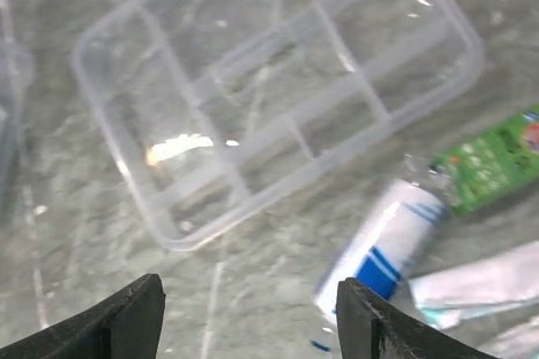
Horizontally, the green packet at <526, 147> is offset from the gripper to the right.
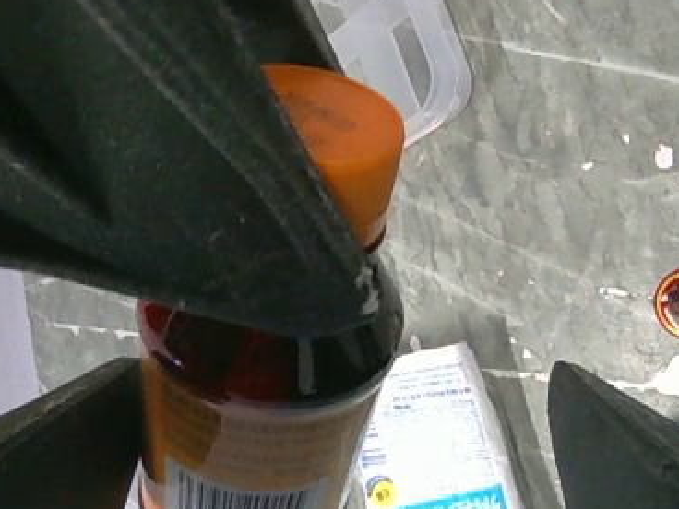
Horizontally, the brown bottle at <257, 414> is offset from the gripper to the left.
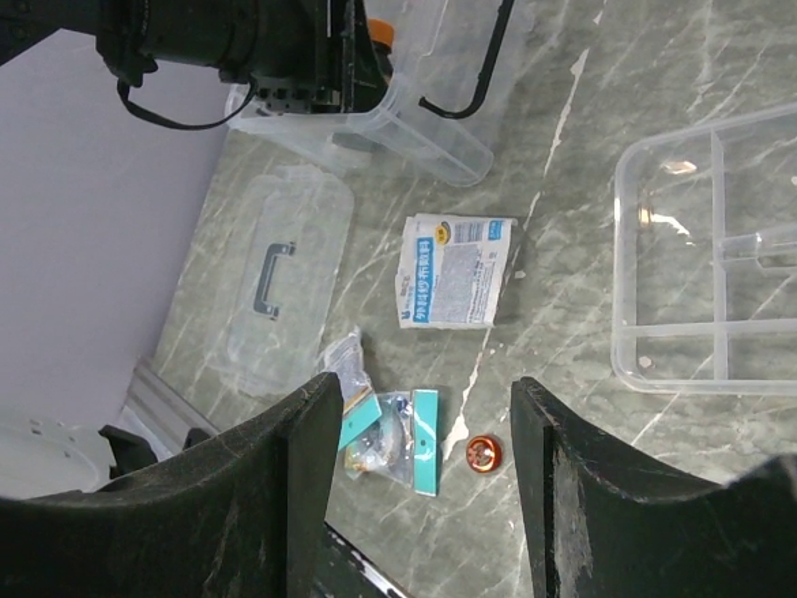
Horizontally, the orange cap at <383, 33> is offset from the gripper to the left.
